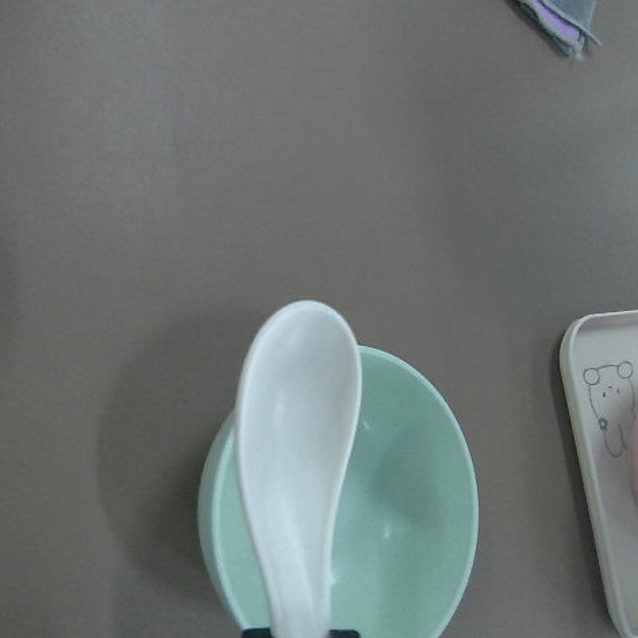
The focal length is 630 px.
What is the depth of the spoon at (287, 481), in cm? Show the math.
Actual size: about 8.5 cm
Endpoints: (269, 615), (312, 302)
Size in the image = sqrt((312 - 269)^2 + (615 - 302)^2) = 316 px
Distance from the camera = focal length * actual size / size in the image = 630 * 8.5 / 316 = 16.9 cm
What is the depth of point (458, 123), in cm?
41.5
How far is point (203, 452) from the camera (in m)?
0.29
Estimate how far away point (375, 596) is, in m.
0.29
